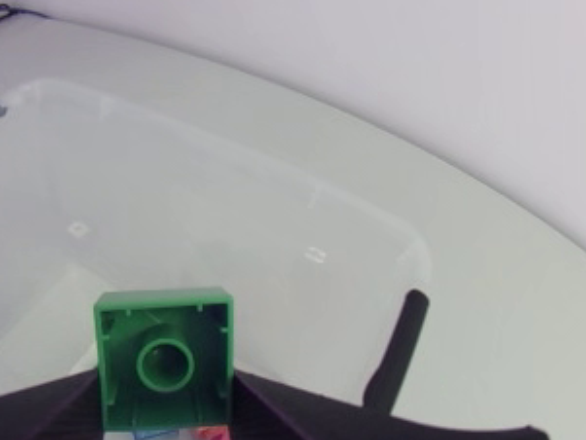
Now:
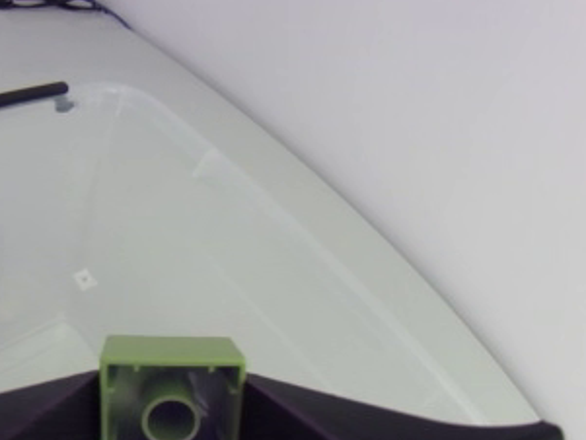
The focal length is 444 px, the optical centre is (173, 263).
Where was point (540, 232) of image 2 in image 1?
[457, 49]
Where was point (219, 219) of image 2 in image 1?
[132, 141]
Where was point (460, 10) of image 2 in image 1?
out of view
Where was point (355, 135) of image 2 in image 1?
[266, 29]
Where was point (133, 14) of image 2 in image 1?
[47, 4]
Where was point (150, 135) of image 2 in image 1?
[68, 106]
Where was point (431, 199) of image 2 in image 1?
[351, 57]
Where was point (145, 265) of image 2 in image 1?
[104, 196]
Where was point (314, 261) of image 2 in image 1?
[198, 142]
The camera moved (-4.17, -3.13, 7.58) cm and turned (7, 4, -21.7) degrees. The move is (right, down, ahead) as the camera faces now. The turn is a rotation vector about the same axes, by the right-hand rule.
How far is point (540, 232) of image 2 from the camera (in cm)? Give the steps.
Match in image 1: (457, 49)
Lens distortion: too large to triangulate
Estimated depth ≈ 36.3 cm
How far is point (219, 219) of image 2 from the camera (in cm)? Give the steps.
Match in image 1: (132, 141)
Lens distortion: small
With the camera's turn undone = (132, 141) rotated by (-7, -4, 21.7) degrees = (140, 184)
Disparity in x = 140 - 219 = -79 px
Pixels from centre = 140 - 173 = -33 px
Depth = (focal length · move right - pixels from centre · move ahead) / disparity = (444 · (-4.17) - (-33) · 7.58) / (-79) = (-1851.48 - (-250.14)) / (-79) = -1601.34 / (-79) = 20.3 cm
